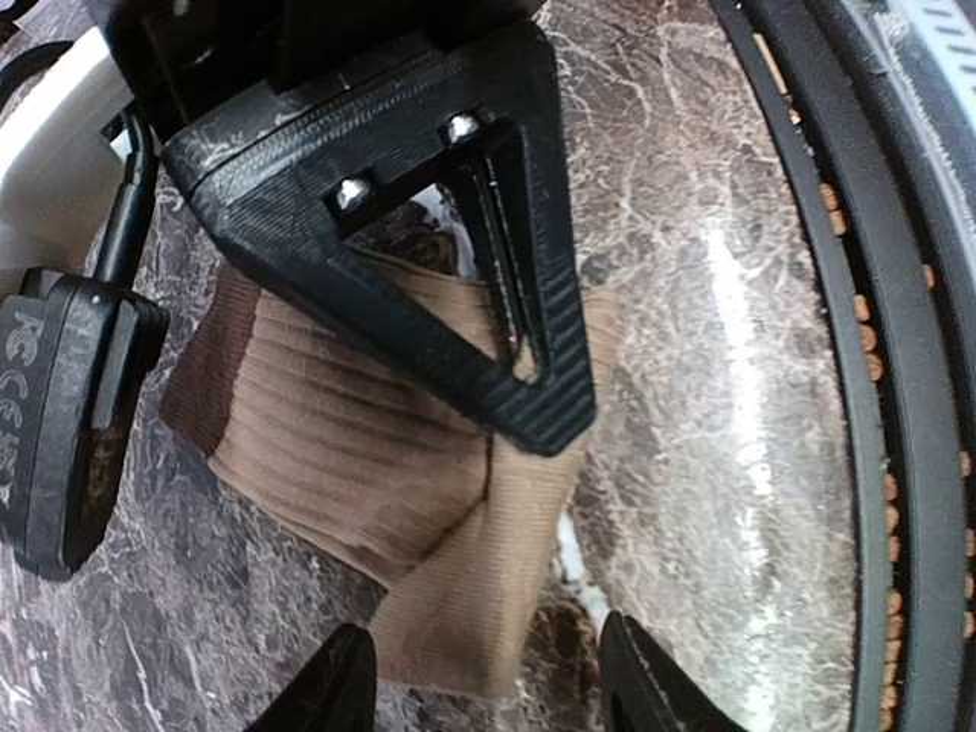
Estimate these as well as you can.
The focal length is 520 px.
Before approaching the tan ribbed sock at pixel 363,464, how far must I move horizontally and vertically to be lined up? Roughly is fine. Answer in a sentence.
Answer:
For the TCP to aim directly at the tan ribbed sock at pixel 363,464, the required in-plane correction is 3 cm to the left and 1 cm up.
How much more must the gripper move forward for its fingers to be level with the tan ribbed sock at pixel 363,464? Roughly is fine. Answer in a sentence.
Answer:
Moving straight along its axis, the tool tip reaches the level of the tan ribbed sock at pixel 363,464 after 5 cm.
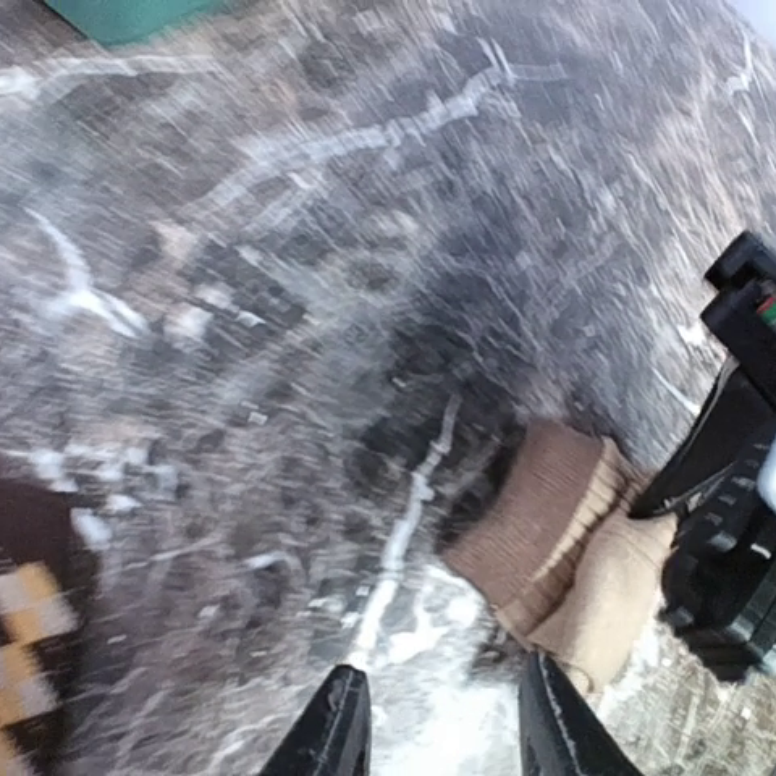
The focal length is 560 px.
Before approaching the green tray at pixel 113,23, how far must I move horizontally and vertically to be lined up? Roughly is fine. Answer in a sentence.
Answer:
For the TCP to aim directly at the green tray at pixel 113,23, the required in-plane correction is 14 cm to the left and 16 cm up.
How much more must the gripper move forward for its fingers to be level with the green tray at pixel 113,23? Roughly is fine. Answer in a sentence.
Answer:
Moving straight along its axis, the tool tip reaches the level of the green tray at pixel 113,23 after 17 cm.
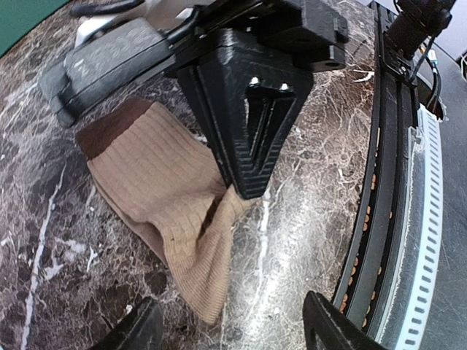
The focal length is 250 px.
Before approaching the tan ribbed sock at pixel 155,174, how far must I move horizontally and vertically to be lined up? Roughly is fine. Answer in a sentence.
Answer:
For the TCP to aim directly at the tan ribbed sock at pixel 155,174, the required in-plane correction is 6 cm to the left and 1 cm up.
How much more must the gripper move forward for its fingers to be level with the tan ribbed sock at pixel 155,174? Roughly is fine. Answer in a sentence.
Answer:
Moving straight along its axis, the tool tip reaches the level of the tan ribbed sock at pixel 155,174 after 10 cm.
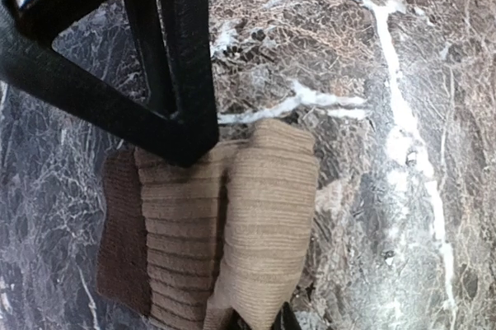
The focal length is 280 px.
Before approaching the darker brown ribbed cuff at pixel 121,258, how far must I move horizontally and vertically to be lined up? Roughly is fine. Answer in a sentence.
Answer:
For the TCP to aim directly at the darker brown ribbed cuff at pixel 121,258, the required in-plane correction is 6 cm to the left and 0 cm up.
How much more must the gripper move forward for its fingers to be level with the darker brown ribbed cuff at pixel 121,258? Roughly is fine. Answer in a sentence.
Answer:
Moving straight along its axis, the tool tip reaches the level of the darker brown ribbed cuff at pixel 121,258 after 2 cm.
